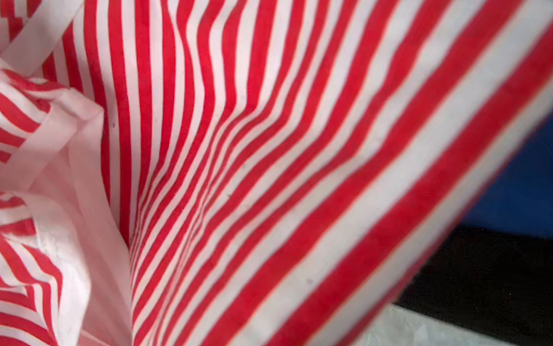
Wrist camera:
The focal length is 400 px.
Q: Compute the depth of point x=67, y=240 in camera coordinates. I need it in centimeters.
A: Somewhere near 12.6 cm.
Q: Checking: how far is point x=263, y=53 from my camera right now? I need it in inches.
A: Roughly 4.5 in.
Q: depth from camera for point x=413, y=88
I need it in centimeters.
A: It's 8.6 cm away.
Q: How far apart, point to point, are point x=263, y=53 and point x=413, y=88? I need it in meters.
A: About 0.043 m apart.
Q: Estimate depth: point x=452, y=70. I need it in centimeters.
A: It's about 8.3 cm away.
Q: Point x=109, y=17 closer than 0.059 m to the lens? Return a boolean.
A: false
